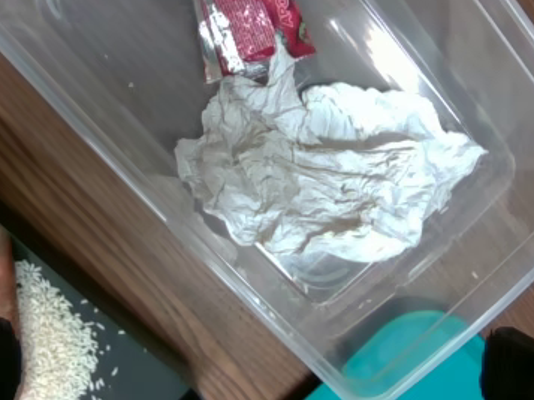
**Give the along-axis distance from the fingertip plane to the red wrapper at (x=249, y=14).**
21.3 cm

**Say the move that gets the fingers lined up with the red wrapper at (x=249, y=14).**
left: 0.3 cm / up: 3.3 cm

